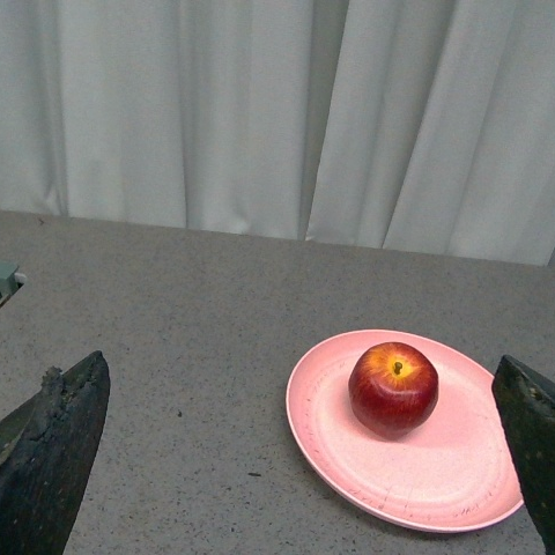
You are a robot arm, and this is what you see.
how far left or right do the fingers have to go to be in line with the apple located at column 392, row 382 -> 4.3 inches to the right
Is 30 inches more than the distance from the fingertips to the salmon-pink plate located at column 444, row 479? -> yep
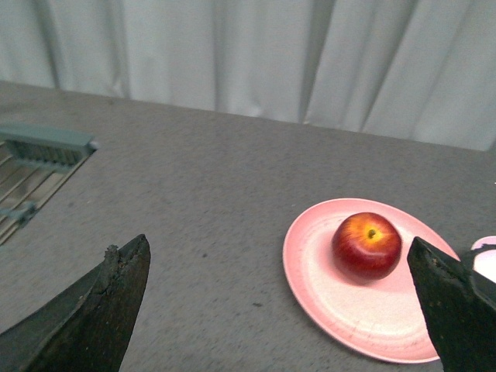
how far left or right do the fingers have to go to be in line with the apple located at column 366, row 239 -> 4.9 inches to the right
Is 22 inches more than the distance from the fingertips to the salmon-pink plate located at column 376, row 317? -> yep
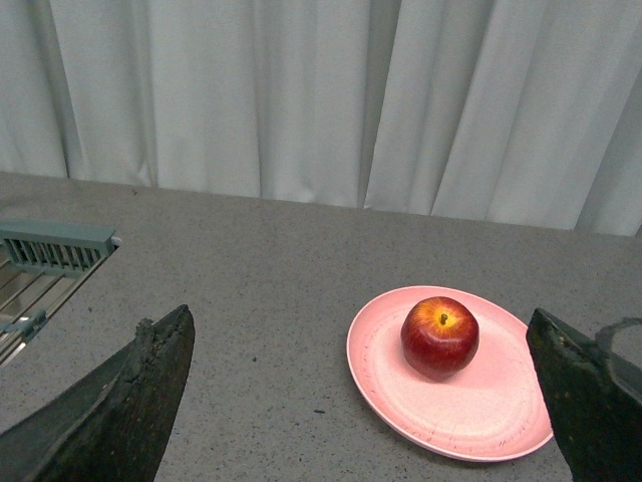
how far left or right do the fingers have to go to be in line with the salmon-pink plate located at column 483, row 416 -> 6.0 inches to the right
Is 9 inches more than the distance from the fingertips to the apple located at column 439, row 330? -> nope
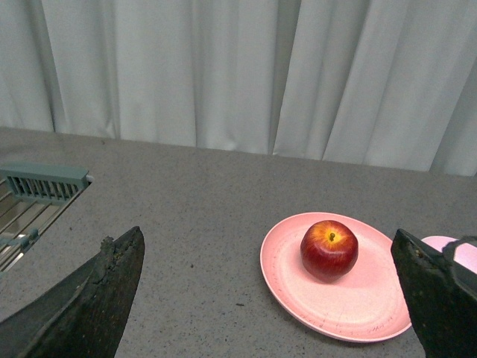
how far left or right do the fingers have to go to be in line with the apple located at column 329, row 247 -> 4.4 inches to the right
Is 7.5 inches more than the distance from the fingertips to the salmon-pink plate located at column 361, row 307? -> nope
